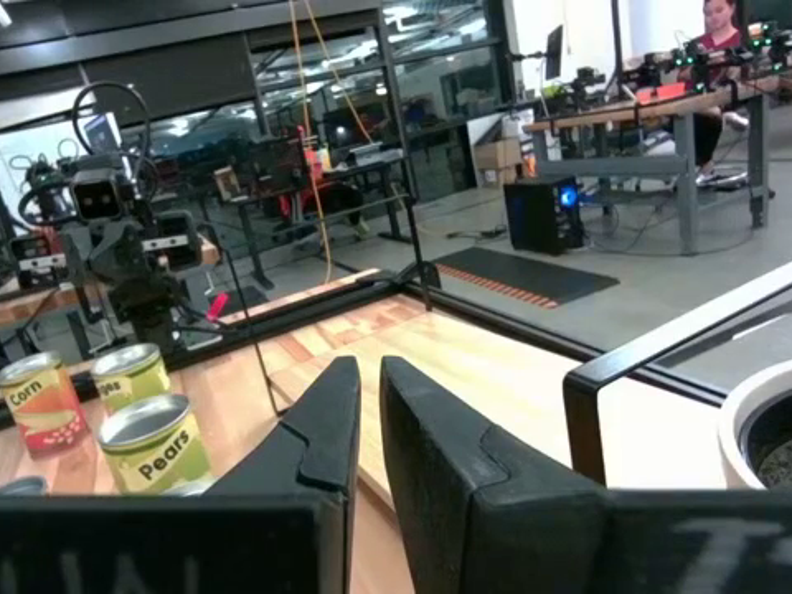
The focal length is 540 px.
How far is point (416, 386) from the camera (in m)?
0.088
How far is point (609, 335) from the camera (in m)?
2.297
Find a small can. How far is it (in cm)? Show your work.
Location: (35, 380)
Endpoints: (24, 358), (64, 448)
Apparent size = sqrt((64 - 24)**2 + (448 - 358)**2) = 98 px
True size ~ 10.6 cm
Depth = focal length * true size / apparent size = 540 * 10.6 / 98 = 58.4 cm
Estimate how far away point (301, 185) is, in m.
4.510
